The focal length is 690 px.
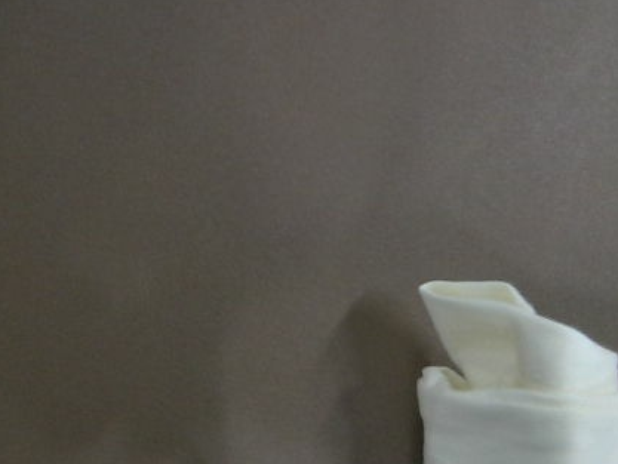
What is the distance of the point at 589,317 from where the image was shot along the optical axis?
187mm

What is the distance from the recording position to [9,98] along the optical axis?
15.9 cm

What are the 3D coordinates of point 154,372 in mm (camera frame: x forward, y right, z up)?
(163, -36, -33)

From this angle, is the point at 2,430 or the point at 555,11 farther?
the point at 555,11

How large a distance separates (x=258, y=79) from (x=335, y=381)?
0.255 feet

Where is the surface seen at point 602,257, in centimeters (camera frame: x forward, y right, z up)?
(18.9, 7.9, -0.7)

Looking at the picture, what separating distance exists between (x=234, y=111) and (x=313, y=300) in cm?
5.1

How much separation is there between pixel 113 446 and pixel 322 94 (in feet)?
0.324

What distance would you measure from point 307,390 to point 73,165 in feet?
0.256

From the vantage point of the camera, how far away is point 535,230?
0.185 metres

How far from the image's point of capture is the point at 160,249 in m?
0.164

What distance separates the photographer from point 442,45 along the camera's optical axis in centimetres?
18.2

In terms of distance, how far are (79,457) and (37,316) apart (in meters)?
0.034

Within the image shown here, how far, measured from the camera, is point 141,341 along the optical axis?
0.534 ft

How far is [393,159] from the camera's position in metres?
0.178

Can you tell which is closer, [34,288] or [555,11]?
[34,288]

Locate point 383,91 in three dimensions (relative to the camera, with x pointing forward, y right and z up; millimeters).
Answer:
(178, 19, 36)

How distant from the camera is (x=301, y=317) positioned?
17.1 centimetres

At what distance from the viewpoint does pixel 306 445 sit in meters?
0.170

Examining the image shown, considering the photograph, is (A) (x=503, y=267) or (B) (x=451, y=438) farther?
(A) (x=503, y=267)
